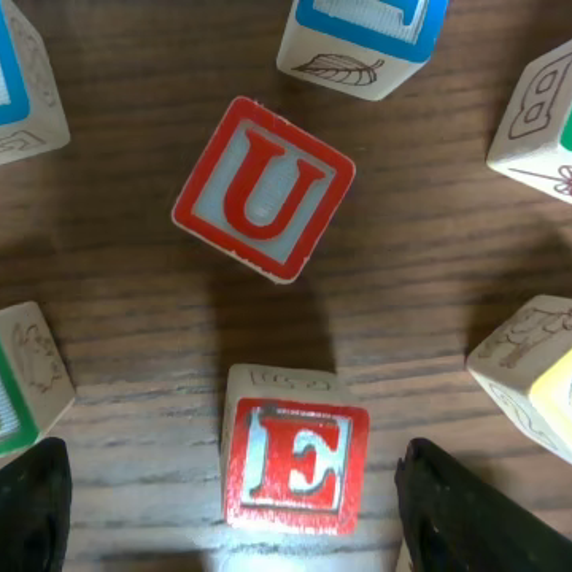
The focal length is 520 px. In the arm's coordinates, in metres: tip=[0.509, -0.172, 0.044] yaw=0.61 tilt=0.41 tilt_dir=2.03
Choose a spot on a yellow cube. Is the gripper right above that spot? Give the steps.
Yellow cube: pixel (571, 366)
Going straight down, the gripper lands at: (220, 434)
Error right in the picture ≈ 0.078 m
Error up in the picture ≈ 0.015 m
Picture right, in the arm's axes = (cos(yaw), sin(yaw)) = (cos(0.61), sin(0.61)) = (0.820, 0.573)
Picture up, in the arm's axes = (-sin(yaw), cos(yaw)) = (-0.573, 0.820)
Move = error right * picture right + error up * picture up = 0.078 * (0.820, 0.573) + 0.015 * (-0.573, 0.820) = (0.055, 0.057) m
New position = tip + move = (0.509, -0.172) + (0.055, 0.057) = (0.564, -0.115) m
Length of the move = sqrt(0.055^2 + 0.057^2) = 0.079 m
Lined up (within 0.02 m)? 0.079 >= 0.02, so no
